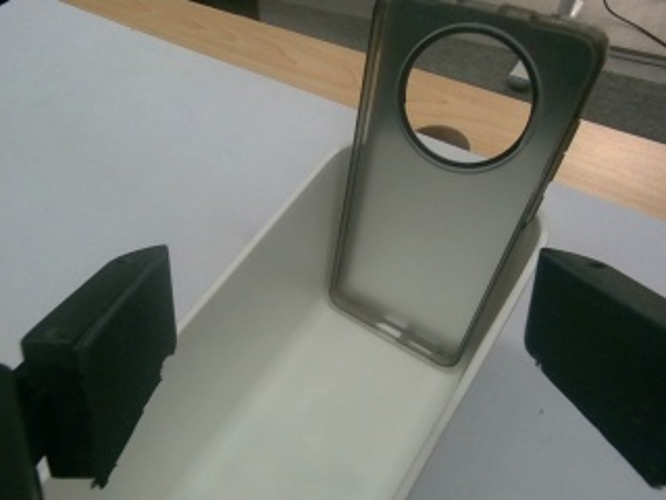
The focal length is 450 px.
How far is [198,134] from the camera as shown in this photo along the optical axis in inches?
14.45

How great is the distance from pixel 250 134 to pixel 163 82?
0.395 ft

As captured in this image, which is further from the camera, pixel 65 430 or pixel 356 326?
pixel 356 326

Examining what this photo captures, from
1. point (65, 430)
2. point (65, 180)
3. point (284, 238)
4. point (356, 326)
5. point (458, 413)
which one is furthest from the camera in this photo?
point (65, 180)

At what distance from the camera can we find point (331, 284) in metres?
0.256

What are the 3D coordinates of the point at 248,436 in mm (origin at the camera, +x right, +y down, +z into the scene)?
(-43, 94, 227)

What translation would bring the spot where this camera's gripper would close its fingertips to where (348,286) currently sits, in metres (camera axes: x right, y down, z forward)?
(0.006, 0.014, 0.142)

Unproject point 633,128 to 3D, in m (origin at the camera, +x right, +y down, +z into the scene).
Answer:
(0.809, -0.328, 1.255)

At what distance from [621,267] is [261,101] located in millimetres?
292

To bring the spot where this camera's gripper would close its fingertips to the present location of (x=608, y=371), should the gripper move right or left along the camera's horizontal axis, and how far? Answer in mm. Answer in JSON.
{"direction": "right", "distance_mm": 44}

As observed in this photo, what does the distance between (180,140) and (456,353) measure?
269 millimetres

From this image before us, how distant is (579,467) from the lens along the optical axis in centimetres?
21.6

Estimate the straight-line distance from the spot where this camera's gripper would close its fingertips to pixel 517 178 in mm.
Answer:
97

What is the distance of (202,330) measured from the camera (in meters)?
0.174

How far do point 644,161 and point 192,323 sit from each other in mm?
351

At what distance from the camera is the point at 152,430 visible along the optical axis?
178 millimetres

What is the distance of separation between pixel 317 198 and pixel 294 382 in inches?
3.97

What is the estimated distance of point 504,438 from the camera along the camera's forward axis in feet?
0.736

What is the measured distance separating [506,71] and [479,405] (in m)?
1.421

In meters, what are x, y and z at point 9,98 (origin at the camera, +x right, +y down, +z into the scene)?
(-0.308, -0.144, 0.412)

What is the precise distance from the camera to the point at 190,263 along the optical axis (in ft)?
0.968

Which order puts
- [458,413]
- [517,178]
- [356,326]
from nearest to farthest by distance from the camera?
[517,178] → [458,413] → [356,326]

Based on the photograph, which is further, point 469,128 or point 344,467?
point 469,128

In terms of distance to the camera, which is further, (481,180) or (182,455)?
(182,455)

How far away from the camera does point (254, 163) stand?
1.128 ft

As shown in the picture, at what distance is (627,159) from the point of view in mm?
352

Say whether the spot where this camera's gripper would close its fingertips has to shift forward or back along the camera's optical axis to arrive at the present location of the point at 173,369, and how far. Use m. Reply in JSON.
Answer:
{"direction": "forward", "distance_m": 0.058}
